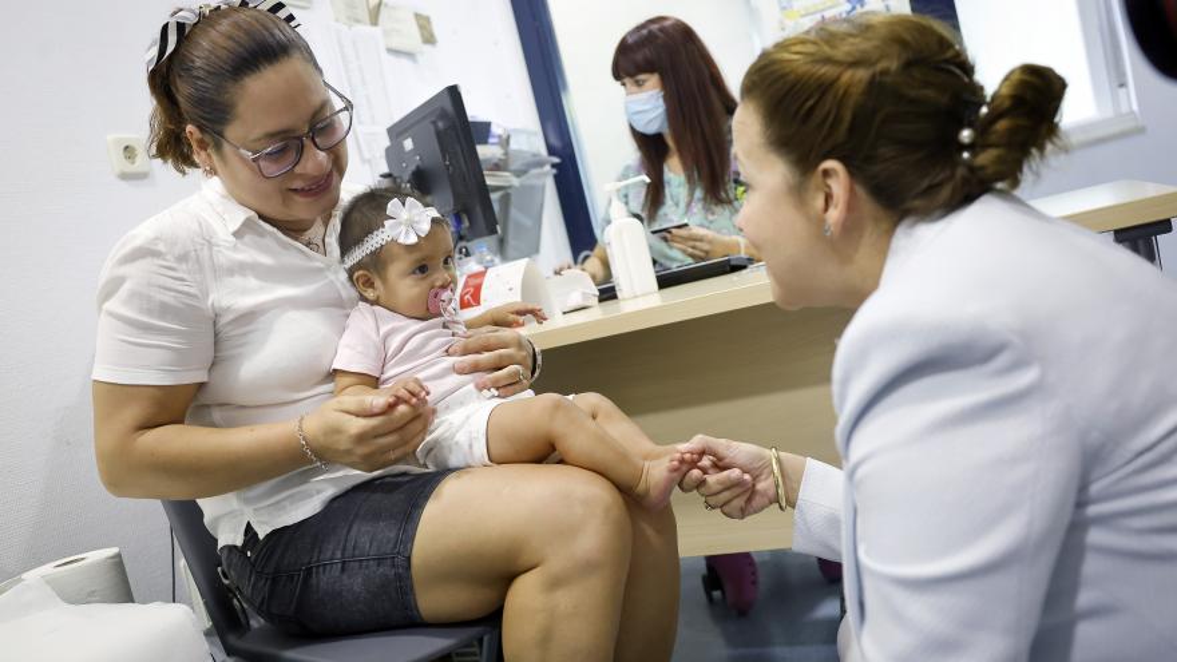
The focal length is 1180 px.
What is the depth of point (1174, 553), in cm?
110.3
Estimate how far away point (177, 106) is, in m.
1.532
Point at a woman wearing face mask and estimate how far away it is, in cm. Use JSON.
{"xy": [681, 185], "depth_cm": 287.2}
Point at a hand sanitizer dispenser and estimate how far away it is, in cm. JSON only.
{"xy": [627, 246], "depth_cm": 202.7}
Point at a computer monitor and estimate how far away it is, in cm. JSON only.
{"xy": [443, 163], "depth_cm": 240.8}
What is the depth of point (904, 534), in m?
1.082
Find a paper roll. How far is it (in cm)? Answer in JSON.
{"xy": [87, 578], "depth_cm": 168.6}
